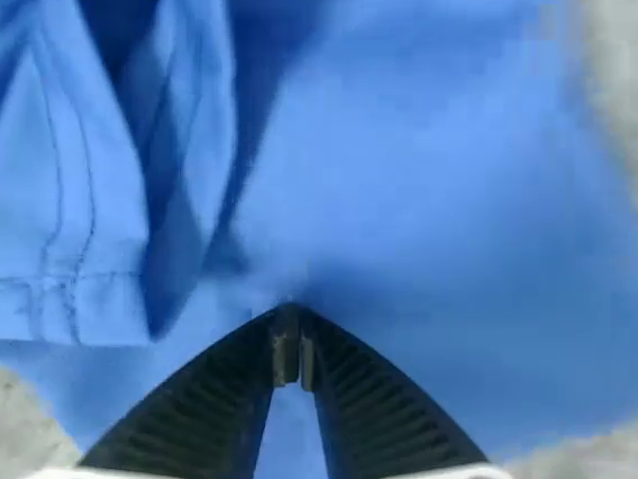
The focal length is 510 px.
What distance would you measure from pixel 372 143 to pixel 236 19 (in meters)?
0.041

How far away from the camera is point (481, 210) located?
12.9 centimetres

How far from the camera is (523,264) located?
0.448 feet

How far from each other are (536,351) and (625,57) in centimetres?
8.2

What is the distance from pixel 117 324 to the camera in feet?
0.418

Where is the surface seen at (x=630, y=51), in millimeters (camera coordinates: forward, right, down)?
(109, 68, -41)

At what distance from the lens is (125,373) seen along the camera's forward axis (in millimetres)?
152

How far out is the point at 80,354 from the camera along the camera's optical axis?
15.0cm

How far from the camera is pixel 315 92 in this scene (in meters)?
0.120

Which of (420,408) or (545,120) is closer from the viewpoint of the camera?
(420,408)

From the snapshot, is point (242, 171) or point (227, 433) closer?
point (227, 433)

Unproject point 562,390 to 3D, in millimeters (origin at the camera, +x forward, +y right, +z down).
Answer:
(154, 75, 46)

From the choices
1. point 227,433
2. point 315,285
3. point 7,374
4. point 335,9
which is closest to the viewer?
point 227,433

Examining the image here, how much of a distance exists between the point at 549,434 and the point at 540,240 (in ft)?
0.229

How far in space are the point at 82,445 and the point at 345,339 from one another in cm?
9.9

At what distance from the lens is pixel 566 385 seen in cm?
15.3

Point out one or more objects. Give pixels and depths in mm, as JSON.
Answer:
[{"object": "blue shirt", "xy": [436, 171], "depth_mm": 125}]

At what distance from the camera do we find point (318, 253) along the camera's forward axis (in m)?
0.136
